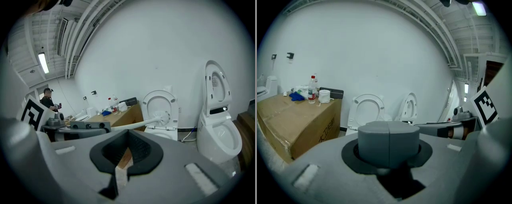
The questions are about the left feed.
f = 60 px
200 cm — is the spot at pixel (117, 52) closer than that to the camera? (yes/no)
Yes
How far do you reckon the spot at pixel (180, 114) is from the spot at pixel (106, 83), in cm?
144.4 cm
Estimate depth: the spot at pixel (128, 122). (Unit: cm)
70.8 cm
